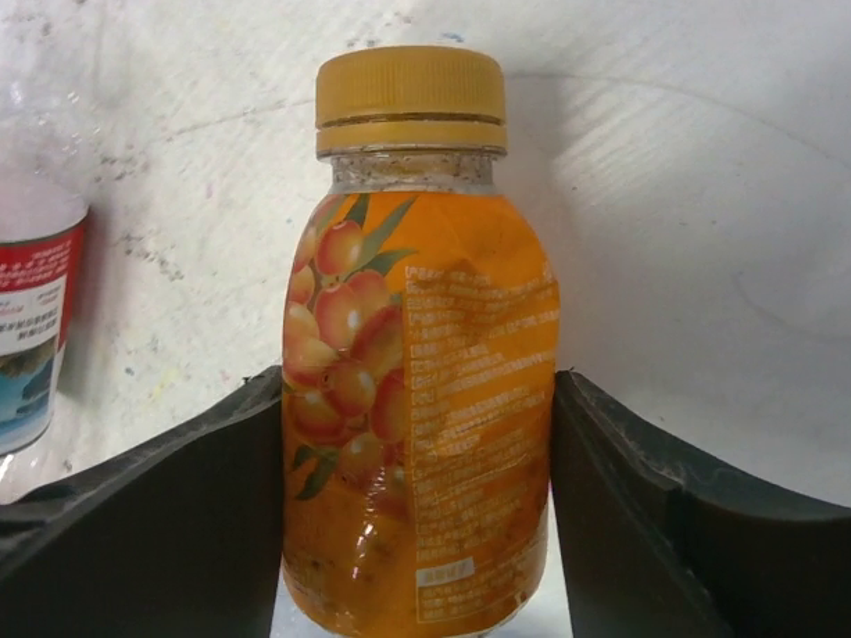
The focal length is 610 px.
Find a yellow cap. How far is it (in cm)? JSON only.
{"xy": [403, 96], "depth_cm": 10.8}
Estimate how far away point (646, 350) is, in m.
0.153
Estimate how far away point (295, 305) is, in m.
0.113
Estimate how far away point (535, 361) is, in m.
0.116
